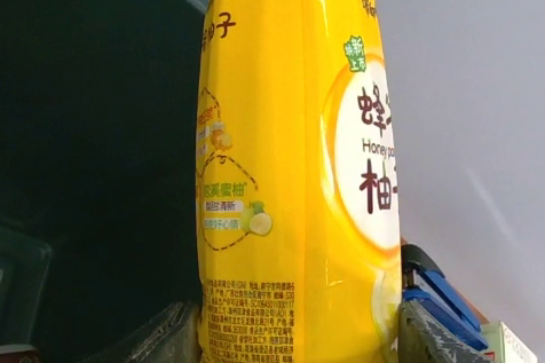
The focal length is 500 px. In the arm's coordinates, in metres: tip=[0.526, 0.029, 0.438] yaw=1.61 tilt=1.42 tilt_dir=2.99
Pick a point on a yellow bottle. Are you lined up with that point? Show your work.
Yellow bottle: at (295, 149)
Spot straight below the gripper: (300, 309)
Offset right in the image ≈ -0.035 m
Offset up in the image ≈ 0.025 m
Image right, in the arm's axes = (cos(yaw), sin(yaw)) = (cos(1.61), sin(1.61)) = (-0.039, 0.999)
Image up, in the arm's axes = (-sin(yaw), cos(yaw)) = (-0.999, -0.039)
Move = offset right · image right + offset up · image up = -0.035 · (-0.039, 0.999) + 0.025 · (-0.999, -0.039) = (-0.024, -0.036) m
Goal = tip + move = (0.526, 0.029) + (-0.024, -0.036) = (0.502, -0.007) m
Length of the move = √((-0.024)² + (-0.036)²) = 0.043 m
Lined up (within 0.02 m)? 0.043 ≥ 0.02, so no
